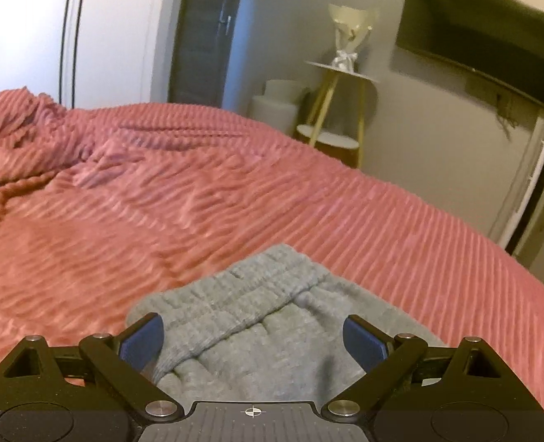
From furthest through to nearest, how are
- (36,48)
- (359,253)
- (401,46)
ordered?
1. (401,46)
2. (36,48)
3. (359,253)

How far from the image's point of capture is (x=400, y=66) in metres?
1.621

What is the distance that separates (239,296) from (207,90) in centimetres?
306.4

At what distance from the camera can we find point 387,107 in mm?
1752

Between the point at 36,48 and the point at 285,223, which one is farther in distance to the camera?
the point at 36,48

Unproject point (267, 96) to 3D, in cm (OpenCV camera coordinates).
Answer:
(-2.6, -89.0, 208.4)

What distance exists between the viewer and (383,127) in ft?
5.906

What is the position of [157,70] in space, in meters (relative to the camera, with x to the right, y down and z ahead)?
(-0.627, -0.867, 1.520)

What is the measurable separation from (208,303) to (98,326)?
0.095m

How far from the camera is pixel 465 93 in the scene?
4.542 ft

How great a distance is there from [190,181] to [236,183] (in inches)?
2.27

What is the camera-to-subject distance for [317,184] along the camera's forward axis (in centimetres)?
44.5

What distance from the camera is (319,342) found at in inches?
6.77

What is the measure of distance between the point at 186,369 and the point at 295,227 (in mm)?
230

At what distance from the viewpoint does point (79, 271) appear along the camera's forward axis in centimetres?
22.7

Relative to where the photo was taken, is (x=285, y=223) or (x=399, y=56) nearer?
(x=285, y=223)

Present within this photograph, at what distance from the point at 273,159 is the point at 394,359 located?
17.55 inches

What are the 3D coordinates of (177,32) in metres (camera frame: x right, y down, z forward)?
(-1.028, -2.171, 2.934)

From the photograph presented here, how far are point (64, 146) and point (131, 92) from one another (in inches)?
51.58

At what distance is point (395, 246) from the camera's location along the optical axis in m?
0.359

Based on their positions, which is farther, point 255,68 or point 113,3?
point 255,68

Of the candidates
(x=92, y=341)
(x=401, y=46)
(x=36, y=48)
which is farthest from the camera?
(x=401, y=46)

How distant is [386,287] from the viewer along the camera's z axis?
11.43 inches
